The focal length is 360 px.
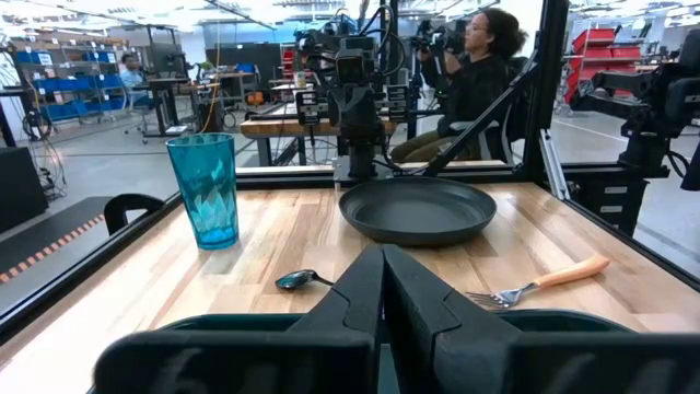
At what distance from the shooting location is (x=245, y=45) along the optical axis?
16.779 feet

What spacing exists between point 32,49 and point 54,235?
11.309ft

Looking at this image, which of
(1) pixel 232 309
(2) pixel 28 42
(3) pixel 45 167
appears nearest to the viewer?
(1) pixel 232 309

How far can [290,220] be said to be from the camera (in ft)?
2.041

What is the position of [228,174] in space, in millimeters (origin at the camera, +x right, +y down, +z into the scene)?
(-180, -37, 510)

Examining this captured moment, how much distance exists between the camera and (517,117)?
2.098 metres

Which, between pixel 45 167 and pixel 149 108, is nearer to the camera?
pixel 45 167

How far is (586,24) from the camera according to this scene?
16.677 feet

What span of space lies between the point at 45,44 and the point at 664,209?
7.245m

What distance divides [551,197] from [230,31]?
18.135 ft

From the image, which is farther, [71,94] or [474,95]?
[71,94]

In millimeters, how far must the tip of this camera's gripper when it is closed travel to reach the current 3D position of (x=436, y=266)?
372

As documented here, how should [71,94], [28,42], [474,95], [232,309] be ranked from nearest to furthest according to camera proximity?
[232,309] < [474,95] < [28,42] < [71,94]

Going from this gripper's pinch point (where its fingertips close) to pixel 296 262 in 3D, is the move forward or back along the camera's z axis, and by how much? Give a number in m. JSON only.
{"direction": "forward", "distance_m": 0.376}

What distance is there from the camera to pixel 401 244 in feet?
1.689

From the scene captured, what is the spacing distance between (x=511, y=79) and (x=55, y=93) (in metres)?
6.008

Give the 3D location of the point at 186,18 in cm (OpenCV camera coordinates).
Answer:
(-238.7, -261.9, 504.1)

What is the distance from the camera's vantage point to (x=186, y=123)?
6057mm

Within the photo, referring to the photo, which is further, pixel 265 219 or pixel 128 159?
pixel 128 159

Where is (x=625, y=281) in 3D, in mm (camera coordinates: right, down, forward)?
(323, 97, 415)

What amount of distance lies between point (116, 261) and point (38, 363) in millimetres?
194

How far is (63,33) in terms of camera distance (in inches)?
190.85

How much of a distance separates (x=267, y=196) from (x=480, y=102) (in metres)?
1.613

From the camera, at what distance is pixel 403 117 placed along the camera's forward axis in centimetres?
67.1

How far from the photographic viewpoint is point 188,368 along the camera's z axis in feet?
0.117

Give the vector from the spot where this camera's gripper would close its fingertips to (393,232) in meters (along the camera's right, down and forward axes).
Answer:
(0.047, 0.026, 0.391)

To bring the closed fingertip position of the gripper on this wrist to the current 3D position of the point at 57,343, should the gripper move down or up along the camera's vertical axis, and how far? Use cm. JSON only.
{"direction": "down", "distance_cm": 12.3}
